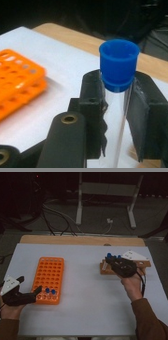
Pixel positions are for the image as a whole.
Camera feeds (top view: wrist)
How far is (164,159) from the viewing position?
2.93 inches

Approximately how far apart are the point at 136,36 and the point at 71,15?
56.5cm

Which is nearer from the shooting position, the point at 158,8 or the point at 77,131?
the point at 77,131

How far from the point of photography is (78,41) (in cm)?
55.4

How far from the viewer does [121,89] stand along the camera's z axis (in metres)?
0.08

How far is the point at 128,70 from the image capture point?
0.07 m

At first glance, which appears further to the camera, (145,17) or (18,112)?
(145,17)

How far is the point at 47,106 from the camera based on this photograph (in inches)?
13.48

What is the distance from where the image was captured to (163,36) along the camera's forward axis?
179.9 cm

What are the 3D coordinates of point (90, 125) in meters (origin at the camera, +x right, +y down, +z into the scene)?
(0.003, 0.015, 0.076)

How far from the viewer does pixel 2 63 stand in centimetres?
37.1

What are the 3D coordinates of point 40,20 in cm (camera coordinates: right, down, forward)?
(-31.8, -46.6, 149.8)

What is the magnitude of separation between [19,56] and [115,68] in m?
0.34

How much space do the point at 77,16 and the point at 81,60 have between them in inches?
49.40

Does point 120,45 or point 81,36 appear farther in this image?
point 81,36

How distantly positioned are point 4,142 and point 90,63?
225mm

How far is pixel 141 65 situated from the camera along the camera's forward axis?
0.45 meters
